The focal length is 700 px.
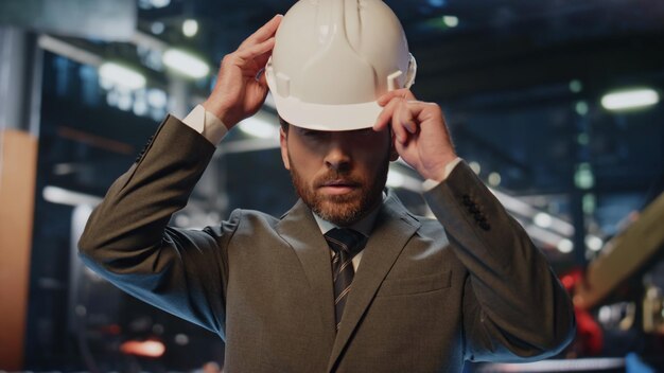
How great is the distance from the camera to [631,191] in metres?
12.8

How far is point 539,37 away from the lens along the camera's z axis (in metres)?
6.26

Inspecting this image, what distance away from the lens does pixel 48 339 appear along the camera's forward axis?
24.6 feet

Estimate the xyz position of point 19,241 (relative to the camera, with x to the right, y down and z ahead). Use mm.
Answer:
(-2304, 403, 5199)

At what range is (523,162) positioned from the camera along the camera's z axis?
1302cm

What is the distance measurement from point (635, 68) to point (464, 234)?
5654mm

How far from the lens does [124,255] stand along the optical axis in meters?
1.27

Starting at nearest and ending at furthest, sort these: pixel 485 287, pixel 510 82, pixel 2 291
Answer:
pixel 485 287, pixel 2 291, pixel 510 82

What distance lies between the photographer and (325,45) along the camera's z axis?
1368 mm

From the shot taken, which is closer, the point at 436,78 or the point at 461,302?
the point at 461,302

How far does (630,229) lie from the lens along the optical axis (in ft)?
19.4

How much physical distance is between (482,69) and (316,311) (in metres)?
5.63

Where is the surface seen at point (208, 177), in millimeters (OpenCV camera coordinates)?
(-1579, -115, 9008)

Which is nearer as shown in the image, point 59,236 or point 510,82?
point 510,82

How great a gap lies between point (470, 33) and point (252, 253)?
5201mm

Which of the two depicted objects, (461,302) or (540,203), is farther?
(540,203)

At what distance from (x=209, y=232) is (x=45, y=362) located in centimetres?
592

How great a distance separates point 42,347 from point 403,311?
23.0ft

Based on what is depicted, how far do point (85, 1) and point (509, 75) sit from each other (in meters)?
3.74

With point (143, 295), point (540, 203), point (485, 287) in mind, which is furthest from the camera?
point (540, 203)

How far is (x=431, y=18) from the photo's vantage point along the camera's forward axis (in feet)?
18.1

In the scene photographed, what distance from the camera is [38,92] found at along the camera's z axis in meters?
5.50

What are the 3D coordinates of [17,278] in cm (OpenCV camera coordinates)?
(-232, 68, 520)
